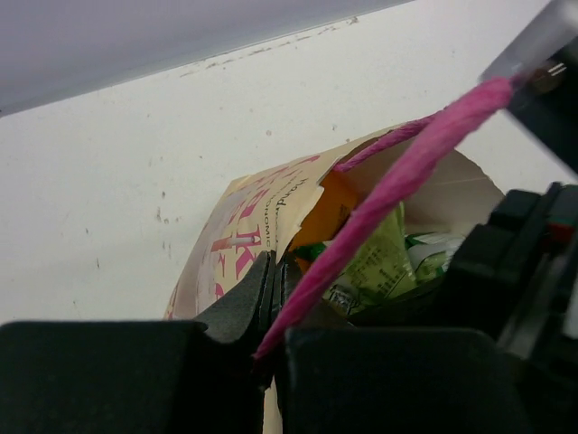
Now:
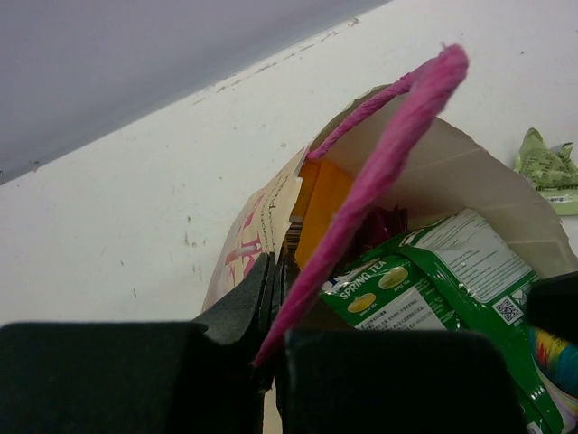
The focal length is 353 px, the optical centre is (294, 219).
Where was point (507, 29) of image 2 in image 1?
[494, 54]
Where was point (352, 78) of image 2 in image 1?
[344, 76]
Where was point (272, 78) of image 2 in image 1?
[265, 63]
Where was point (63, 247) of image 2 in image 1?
[22, 206]
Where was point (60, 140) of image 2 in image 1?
[28, 91]
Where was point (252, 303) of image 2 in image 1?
on the gripper
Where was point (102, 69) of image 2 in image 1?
[86, 22]
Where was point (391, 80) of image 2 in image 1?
[381, 85]
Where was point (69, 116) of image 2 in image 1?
[42, 67]
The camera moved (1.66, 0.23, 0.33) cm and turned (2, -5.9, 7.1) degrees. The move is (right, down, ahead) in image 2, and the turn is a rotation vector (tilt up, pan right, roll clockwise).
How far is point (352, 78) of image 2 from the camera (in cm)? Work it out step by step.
Same point in image 1: (344, 76)
Lens distortion: small
Without the rotation = (344, 76) rotated by (-2, 5.9, -7.1) degrees = (363, 80)
Disparity in x = 363 − 352 = 11 px
Pixels from centre = 363 − 294 = 69 px
Depth = (focal length × move right − pixels from centre × move ahead) ÷ disparity = (353 × 1.66 − 69 × 0.33) ÷ 11 = (585.98 − 22.77) ÷ 11 = 563.21 ÷ 11 = 51.2 cm
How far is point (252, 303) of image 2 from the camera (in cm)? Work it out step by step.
Same point in image 1: it moves with the camera, so can't triangulate
Estimated depth ≈ 10.0 cm
